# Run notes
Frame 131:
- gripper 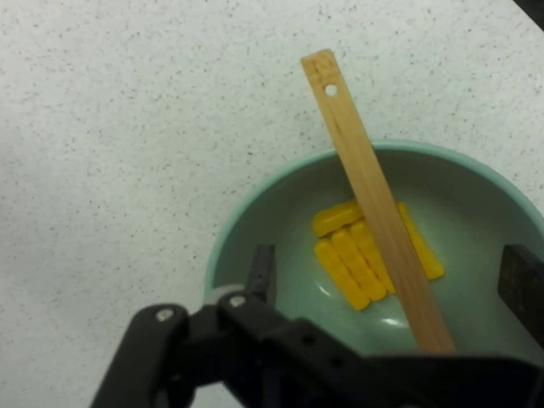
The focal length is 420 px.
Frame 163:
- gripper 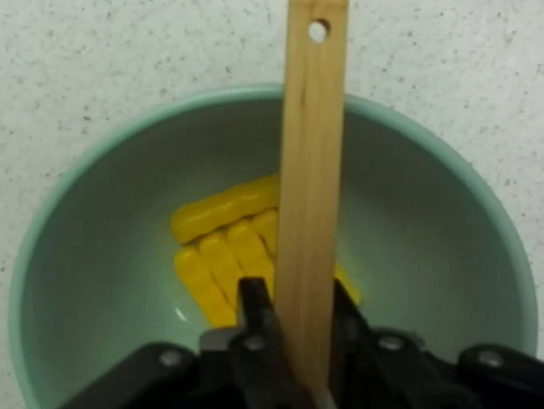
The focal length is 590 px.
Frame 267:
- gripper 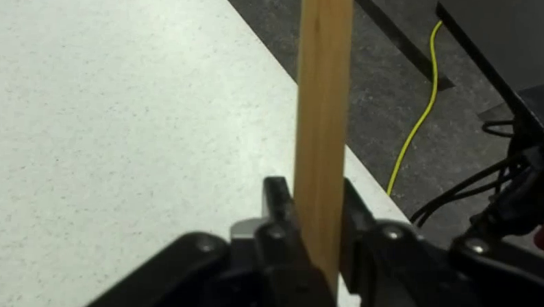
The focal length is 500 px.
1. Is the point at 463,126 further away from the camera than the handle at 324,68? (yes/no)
yes
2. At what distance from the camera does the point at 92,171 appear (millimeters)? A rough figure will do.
356mm
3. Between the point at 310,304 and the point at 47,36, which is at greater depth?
the point at 47,36
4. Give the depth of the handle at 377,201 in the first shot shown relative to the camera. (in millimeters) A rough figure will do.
153mm
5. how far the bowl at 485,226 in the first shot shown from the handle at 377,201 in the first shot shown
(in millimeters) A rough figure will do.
82mm
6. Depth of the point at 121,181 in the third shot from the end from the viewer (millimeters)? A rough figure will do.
295mm
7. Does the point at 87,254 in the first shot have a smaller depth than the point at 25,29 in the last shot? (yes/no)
yes
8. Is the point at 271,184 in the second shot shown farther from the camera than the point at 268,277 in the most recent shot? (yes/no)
yes
